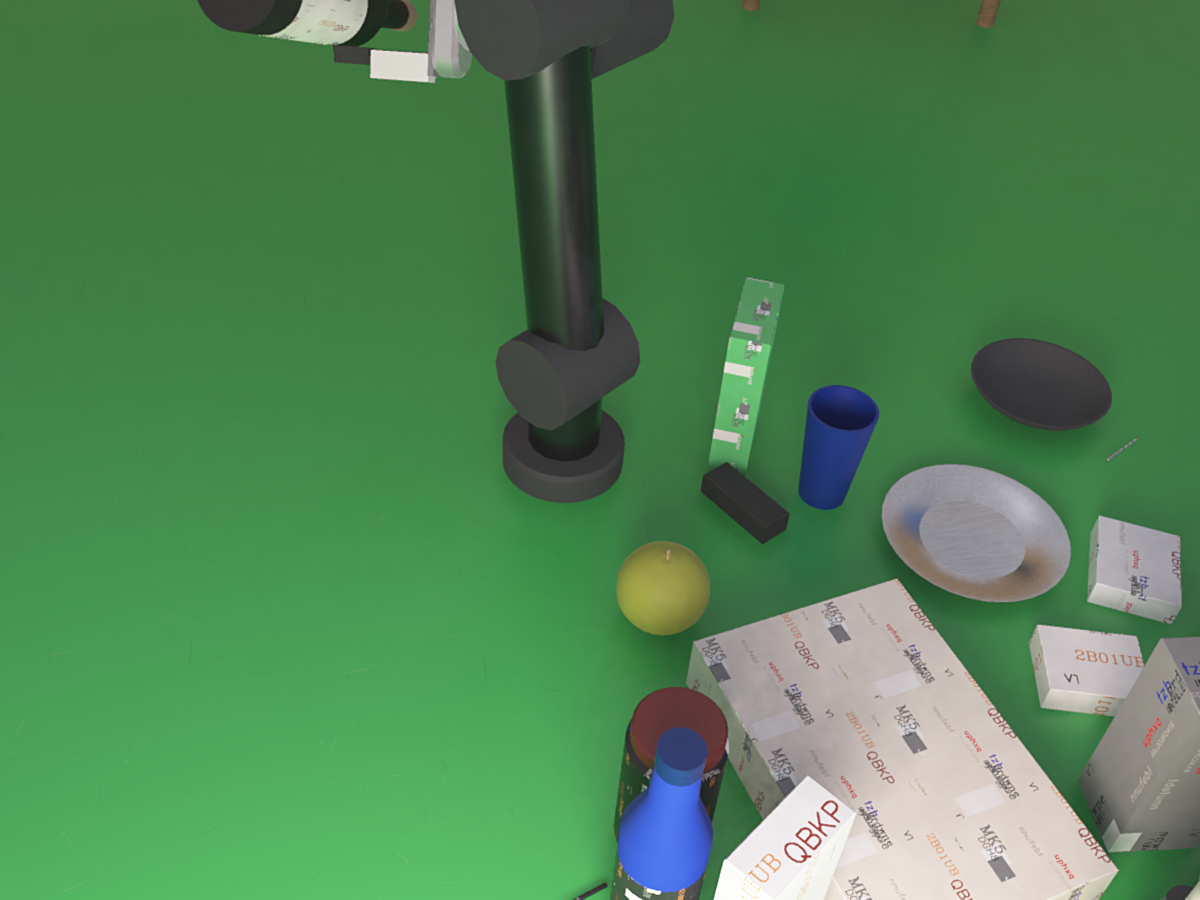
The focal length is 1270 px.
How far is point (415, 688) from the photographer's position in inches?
41.22

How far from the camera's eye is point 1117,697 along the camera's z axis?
1052 mm

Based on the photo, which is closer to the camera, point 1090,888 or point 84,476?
point 1090,888

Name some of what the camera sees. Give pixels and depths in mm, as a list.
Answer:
- plate (976,533): 1211 mm

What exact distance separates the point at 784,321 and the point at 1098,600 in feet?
1.541

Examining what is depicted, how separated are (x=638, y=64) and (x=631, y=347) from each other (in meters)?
0.862

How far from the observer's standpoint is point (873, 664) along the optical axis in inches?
40.23

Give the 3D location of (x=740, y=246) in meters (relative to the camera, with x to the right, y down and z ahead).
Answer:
(0.171, -0.247, 1.544)

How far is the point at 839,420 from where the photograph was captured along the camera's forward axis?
3.975ft

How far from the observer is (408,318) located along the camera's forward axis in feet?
4.599

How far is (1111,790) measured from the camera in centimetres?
96.8

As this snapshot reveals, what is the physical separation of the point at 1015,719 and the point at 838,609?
174 millimetres

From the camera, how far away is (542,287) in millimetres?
1079

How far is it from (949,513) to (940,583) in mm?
106

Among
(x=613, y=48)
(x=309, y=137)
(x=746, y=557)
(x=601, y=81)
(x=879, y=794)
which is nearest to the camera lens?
(x=879, y=794)

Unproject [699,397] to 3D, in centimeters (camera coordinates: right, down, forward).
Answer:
(10.5, -5.5, 133.6)

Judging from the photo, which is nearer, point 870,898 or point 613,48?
point 870,898

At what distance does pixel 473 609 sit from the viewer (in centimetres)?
111.1
